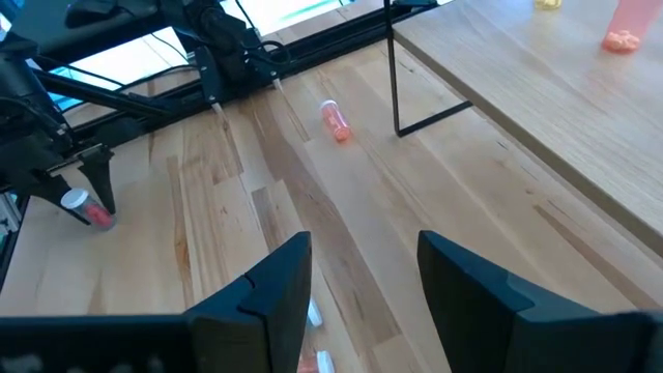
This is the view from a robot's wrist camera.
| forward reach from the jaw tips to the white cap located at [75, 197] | 0.264 m. |
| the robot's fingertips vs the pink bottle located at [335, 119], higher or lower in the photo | Lower. |
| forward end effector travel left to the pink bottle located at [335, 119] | 0.368 m. |
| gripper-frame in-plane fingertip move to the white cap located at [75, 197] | Left: 0.321 m, down: 0.093 m. |
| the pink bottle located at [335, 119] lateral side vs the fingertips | Left. |
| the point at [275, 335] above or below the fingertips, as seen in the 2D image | Below. |
